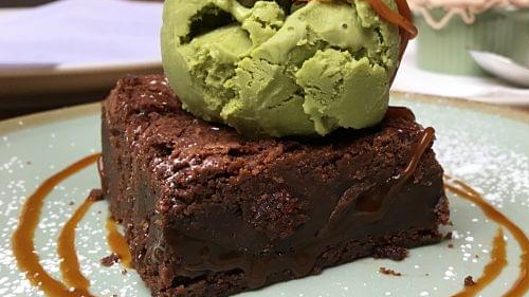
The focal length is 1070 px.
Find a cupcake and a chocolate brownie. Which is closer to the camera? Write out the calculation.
Cupcake: pixel (470, 4), depth ≈ 49.0 cm
Chocolate brownie: pixel (258, 196), depth ≈ 27.6 cm
Depths: 27.6 < 49.0
Closer: chocolate brownie
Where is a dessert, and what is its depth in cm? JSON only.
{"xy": [277, 118], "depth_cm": 28.6}
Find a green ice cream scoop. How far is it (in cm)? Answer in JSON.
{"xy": [277, 43], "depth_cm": 27.9}
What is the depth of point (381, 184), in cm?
29.2
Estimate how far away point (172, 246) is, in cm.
26.6
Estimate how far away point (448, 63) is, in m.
0.49
